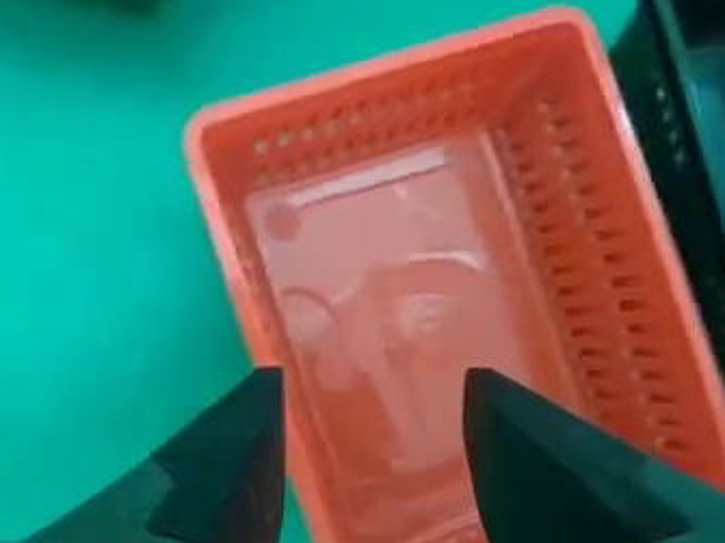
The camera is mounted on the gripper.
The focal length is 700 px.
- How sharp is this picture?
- The picture is rather blurry, with soft edges and little fine detail.
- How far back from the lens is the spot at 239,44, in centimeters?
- 24.1 cm
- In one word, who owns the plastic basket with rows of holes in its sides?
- Unknown
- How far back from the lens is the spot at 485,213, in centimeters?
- 24.1 cm
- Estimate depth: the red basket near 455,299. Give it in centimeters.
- 23.7 cm
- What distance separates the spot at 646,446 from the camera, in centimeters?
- 21.4 cm
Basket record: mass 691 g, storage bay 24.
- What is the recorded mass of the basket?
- 691 g
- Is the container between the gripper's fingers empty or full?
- It looks empty.
